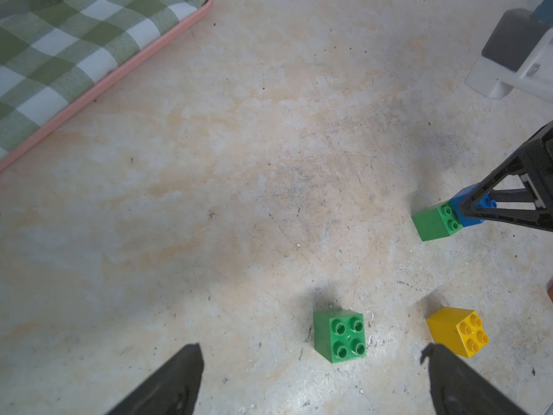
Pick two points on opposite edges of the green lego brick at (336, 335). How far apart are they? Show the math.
Real span ≈ 4.4 cm
Edges: (314, 338), (364, 333)
Apparent span = √((364 − 314)² + (338 − 333)²) = 50 px
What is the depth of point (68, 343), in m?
0.160
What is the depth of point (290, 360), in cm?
20.4
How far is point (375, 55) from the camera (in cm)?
31.5
